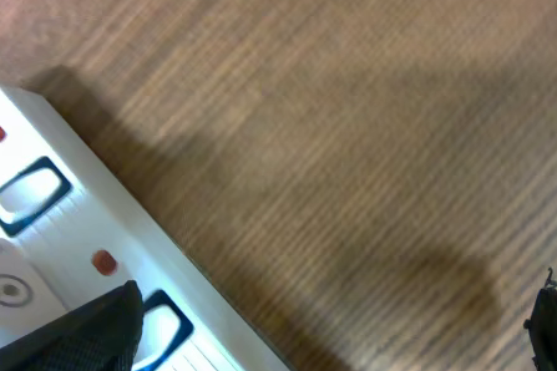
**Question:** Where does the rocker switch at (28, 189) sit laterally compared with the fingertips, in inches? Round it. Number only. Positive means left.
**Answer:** 3

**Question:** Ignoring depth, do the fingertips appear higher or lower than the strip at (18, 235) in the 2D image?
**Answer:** lower

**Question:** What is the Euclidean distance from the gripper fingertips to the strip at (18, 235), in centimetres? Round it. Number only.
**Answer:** 9

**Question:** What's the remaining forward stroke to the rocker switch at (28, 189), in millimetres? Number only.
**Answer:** 27

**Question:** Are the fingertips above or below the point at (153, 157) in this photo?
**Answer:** below

